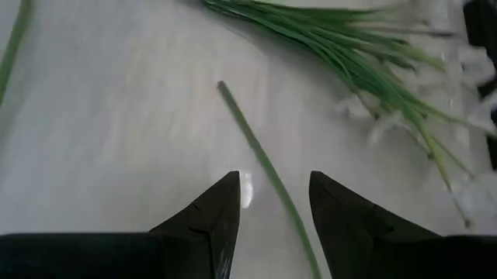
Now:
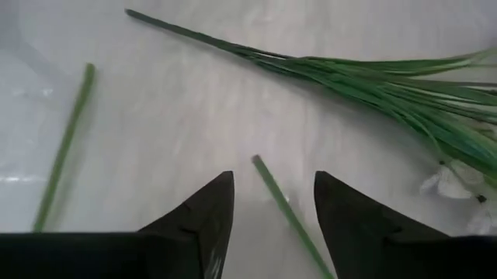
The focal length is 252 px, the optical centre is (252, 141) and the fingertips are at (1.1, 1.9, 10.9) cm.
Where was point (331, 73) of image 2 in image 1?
[269, 14]
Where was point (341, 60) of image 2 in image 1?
[277, 4]
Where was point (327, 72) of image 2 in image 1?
[266, 13]
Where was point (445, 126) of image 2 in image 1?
[357, 63]
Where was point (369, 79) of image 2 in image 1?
[300, 21]
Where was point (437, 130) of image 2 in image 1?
[352, 65]
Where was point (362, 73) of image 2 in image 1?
[294, 16]
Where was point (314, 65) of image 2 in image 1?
[255, 7]
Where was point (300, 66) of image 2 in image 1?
[242, 7]
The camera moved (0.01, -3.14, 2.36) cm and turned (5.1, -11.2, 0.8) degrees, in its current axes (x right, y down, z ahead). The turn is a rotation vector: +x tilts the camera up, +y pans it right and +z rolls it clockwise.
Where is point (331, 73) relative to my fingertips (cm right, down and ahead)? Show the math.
In image 1: (269, 14)
Lens distortion: small
Corrected for the turn = (269, 14) rotated by (-5.1, 11.2, -0.8) degrees = (316, 37)
Shift in y = 37 - 73 = -36 px
Pixels from centre = 37 - 141 = -104 px
Depth = (focal length · move down - pixels from centre · move ahead) / shift = (252 · (-3.14) - (-104) · 2.36) / (-36) = (-791.28 - (-245.44)) / (-36) = -545.84 / (-36) = 15.2 cm
Right of the camera = (x - centre x) · depth / focal length = (331 - 252) · 15.2 / 252 = 4.8 cm
Down from the camera = (y - centre y) · depth / focal length = (73 - 141) · 15.2 / 252 = -4.1 cm
From the fingertips = (right, down, depth) - fingertips = (4.8, -4.1, 15.2) - (1.1, 1.9, 10.9) = (3.7, -6.0, 4.3) cm
Would closing now pinch that exact spot? no
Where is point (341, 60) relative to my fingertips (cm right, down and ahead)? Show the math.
In image 1: (277, 4)
Lens distortion: small
Corrected for the turn = (277, 4) rotated by (-5.1, 11.2, -0.8) degrees = (324, 27)
Shift in y = 27 - 60 = -33 px
Pixels from centre = 27 - 141 = -114 px
Depth = (focal length · move down - pixels from centre · move ahead) / shift = (252 · (-3.14) - (-114) · 2.36) / (-33) = (-791.28 - (-269.04)) / (-33) = -522.24 / (-33) = 15.8 cm
Right of the camera = (x - centre x) · depth / focal length = (341 - 252) · 15.8 / 252 = 5.6 cm
Down from the camera = (y - centre y) · depth / focal length = (60 - 141) · 15.8 / 252 = -5.1 cm
From the fingertips = (right, down, depth) - fingertips = (5.6, -5.1, 15.8) - (1.1, 1.9, 10.9) = (4.5, -7.0, 4.9) cm
Would closing now pinch that exact spot? no
